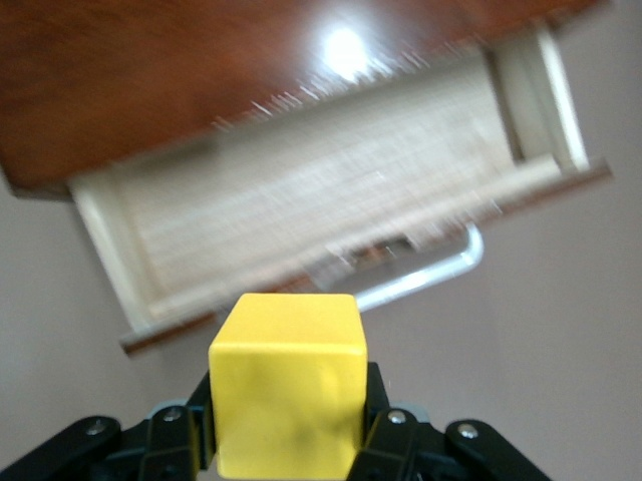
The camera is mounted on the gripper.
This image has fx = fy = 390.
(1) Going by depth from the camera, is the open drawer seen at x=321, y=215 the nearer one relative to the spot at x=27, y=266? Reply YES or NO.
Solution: YES
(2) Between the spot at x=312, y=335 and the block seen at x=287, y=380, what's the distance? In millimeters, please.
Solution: 17 mm
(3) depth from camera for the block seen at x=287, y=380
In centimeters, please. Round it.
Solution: 12 cm
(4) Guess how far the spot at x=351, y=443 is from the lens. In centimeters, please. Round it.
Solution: 13 cm
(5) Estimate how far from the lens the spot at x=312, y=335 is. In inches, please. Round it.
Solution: 5 in
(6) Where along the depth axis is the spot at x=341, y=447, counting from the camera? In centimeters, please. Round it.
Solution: 13 cm
